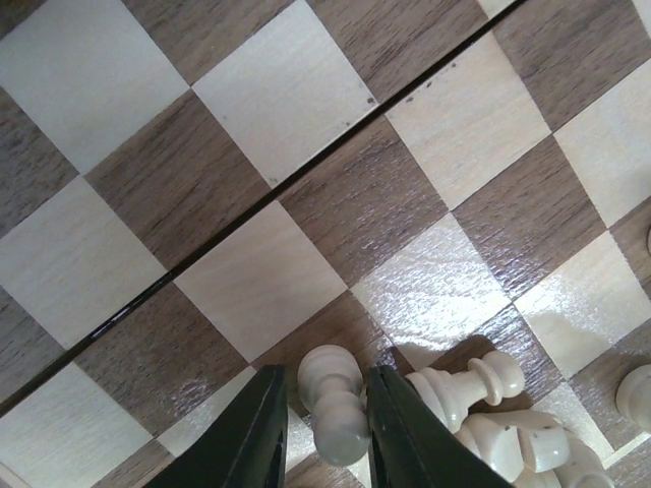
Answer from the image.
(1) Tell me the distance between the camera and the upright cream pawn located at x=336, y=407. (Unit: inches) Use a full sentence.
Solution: Seen from the camera, the upright cream pawn located at x=336, y=407 lies at a depth of 3.2 inches.
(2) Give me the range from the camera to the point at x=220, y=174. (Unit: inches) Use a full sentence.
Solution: By my estimate, the point at x=220, y=174 is 3.5 inches from the camera.
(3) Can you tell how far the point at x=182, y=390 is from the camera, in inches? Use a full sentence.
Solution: Along the camera's viewing axis, the point at x=182, y=390 is 3.8 inches out.
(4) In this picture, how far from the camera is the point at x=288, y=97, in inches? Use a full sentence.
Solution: The z-distance from the camera to the point at x=288, y=97 is 3.4 inches.
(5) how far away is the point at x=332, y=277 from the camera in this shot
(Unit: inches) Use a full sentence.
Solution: In camera coordinates, the point at x=332, y=277 has a depth of 3.8 inches.
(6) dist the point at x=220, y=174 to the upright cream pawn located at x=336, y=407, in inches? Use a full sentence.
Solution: In the real scene, the point at x=220, y=174 and the upright cream pawn located at x=336, y=407 are separated by 2.2 inches, point to point.
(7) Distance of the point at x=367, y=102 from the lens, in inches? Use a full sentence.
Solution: From where the picture was taken, the point at x=367, y=102 is about 3.5 inches away.
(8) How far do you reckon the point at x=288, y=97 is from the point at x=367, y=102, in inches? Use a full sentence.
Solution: distance from the point at x=288, y=97 to the point at x=367, y=102 is roughly 0.7 inches
